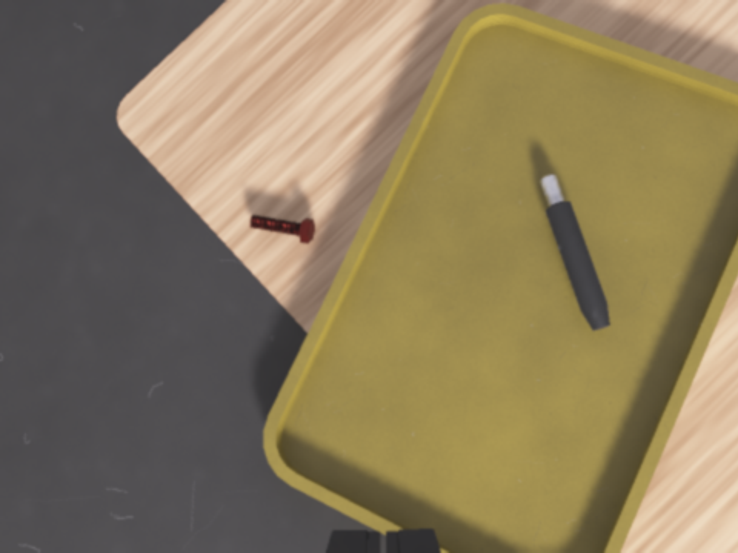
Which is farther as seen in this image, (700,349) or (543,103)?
(543,103)

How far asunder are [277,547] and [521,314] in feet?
0.363

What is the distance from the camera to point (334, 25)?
1.017 ft

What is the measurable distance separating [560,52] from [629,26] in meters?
0.026

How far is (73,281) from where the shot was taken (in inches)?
12.12

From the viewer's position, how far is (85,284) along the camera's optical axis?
0.307 meters

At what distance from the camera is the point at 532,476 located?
0.866 ft

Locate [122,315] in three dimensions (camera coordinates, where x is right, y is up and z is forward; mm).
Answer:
(-88, -14, 302)

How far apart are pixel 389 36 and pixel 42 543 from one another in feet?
0.706

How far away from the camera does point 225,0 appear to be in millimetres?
320

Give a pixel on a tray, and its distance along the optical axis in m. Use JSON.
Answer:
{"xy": [485, 307], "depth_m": 0.277}

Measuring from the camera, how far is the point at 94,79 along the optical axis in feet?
1.060

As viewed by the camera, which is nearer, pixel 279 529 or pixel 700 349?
pixel 700 349

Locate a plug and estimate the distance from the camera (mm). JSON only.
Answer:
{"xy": [575, 255], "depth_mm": 266}

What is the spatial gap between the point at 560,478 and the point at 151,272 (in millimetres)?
157

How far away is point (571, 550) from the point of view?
0.258 m

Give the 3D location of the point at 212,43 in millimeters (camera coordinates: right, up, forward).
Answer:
(-58, 87, 317)

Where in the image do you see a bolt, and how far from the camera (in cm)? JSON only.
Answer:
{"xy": [285, 226], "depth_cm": 29.1}

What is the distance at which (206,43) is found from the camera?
0.318 m
